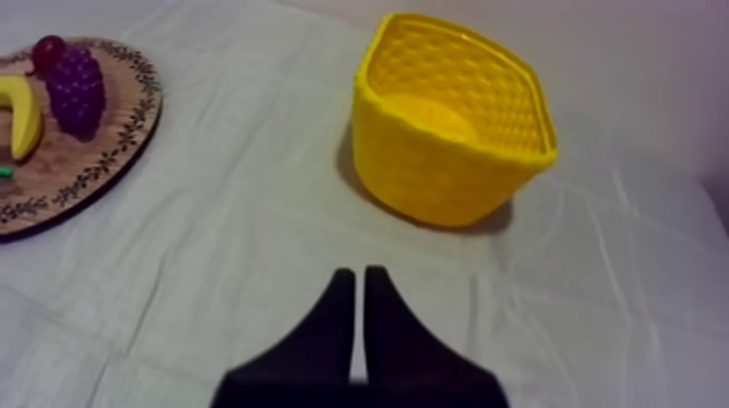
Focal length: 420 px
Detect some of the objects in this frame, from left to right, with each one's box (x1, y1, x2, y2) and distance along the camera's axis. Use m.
- round wooden tray: [0, 38, 162, 239]; 0.294 m
- yellow banana: [0, 76, 41, 161]; 0.295 m
- red cherry: [28, 36, 67, 75]; 0.341 m
- purple grape bunch: [43, 47, 106, 139]; 0.312 m
- yellow basket: [353, 13, 557, 227]; 0.487 m

